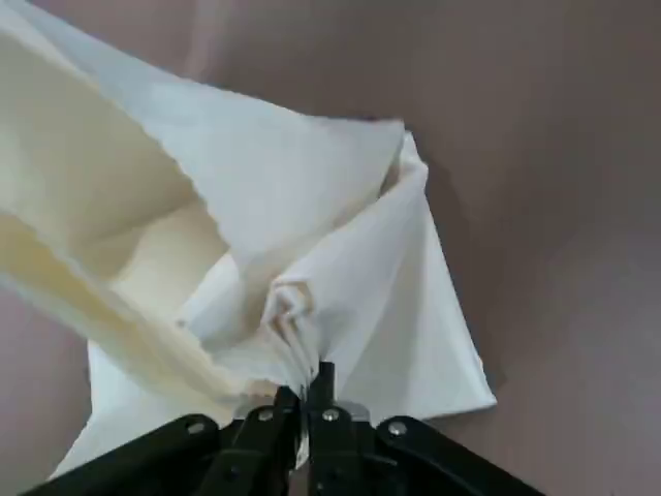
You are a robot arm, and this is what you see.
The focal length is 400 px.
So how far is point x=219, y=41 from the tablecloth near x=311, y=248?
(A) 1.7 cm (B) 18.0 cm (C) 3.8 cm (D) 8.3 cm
B
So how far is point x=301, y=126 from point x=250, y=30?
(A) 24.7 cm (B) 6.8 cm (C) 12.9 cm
C
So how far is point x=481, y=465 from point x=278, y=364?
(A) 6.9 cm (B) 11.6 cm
A
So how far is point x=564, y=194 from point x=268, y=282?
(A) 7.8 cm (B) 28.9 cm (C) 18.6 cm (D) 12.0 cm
C
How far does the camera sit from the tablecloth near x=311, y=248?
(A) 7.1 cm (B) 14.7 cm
B
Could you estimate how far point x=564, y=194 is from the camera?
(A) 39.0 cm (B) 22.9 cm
B
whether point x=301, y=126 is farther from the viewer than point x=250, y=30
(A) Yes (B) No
B
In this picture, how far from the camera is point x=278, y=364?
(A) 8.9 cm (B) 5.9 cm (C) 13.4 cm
C
